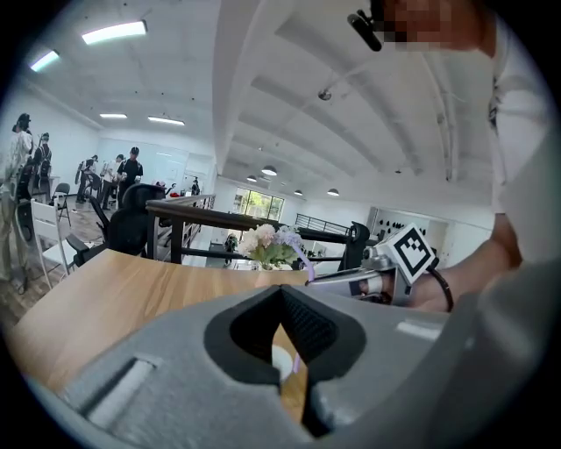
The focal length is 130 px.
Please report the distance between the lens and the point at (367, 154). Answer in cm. 397.2 cm
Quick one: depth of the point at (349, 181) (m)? 5.959 m
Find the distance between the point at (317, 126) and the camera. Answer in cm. 336.5 cm
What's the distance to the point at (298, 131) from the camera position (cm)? 383.9 cm
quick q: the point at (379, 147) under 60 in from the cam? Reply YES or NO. NO
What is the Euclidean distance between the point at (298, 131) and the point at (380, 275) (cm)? 484.6 cm
